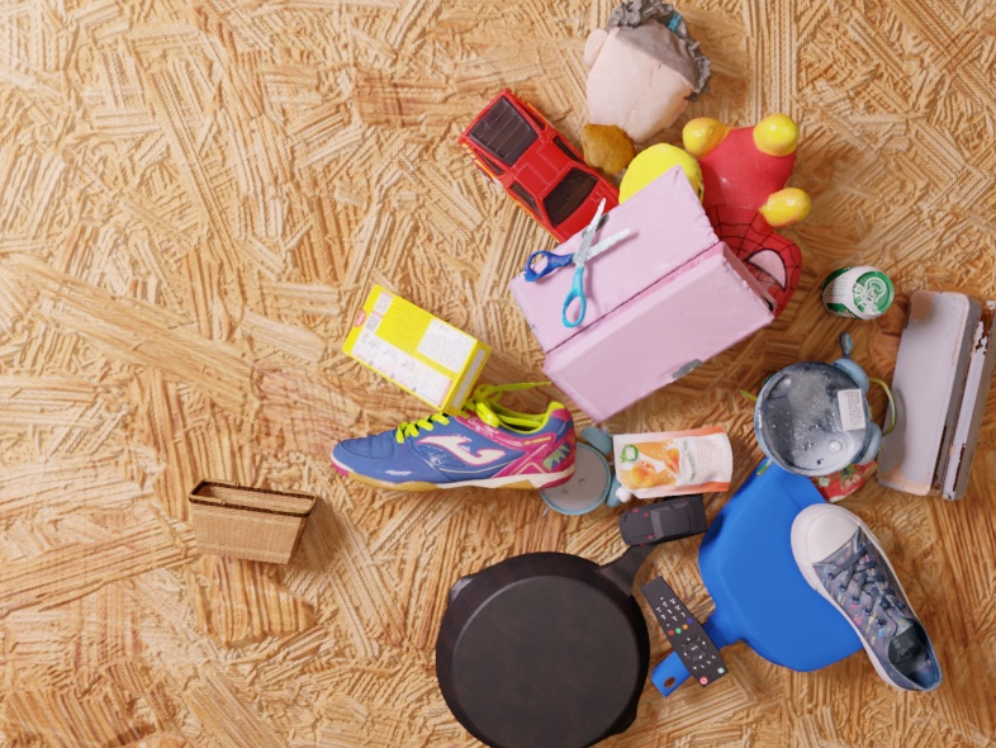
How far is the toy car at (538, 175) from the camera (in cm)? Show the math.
Edges: (480, 111), (590, 219)
True size across the line of sight: about 15.2 cm
Apparent size = sqrt((590 - 480)^2 + (219 - 111)^2) = 154 px
Focal length: about 1160 px
Depth = focal length * true size / apparent size = 1160 * 15.2 / 154 = 114.5 cm
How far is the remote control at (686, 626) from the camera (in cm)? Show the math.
Edges: (649, 580), (715, 679)
True size across the line of sight: about 12.4 cm
Apparent size = sqrt((715 - 649)^2 + (679 - 580)^2) = 119 px
Depth = focal length * true size / apparent size = 1160 * 12.4 / 119 = 120.9 cm
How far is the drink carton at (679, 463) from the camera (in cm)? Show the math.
Edges: (614, 467), (732, 456)
True size across the line of sight: about 12.3 cm
Apparent size = sqrt((732 - 614)^2 + (467 - 456)^2) = 119 px
Depth = focal length * true size / apparent size = 1160 * 12.3 / 119 = 119.9 cm
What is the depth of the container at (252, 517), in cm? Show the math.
Edges: (188, 497), (310, 514)
True size across the line of sight: about 12.1 cm
Apparent size = sqrt((310 - 188)^2 + (514 - 497)^2) = 123 px
Depth = focal length * true size / apparent size = 1160 * 12.1 / 123 = 114.1 cm
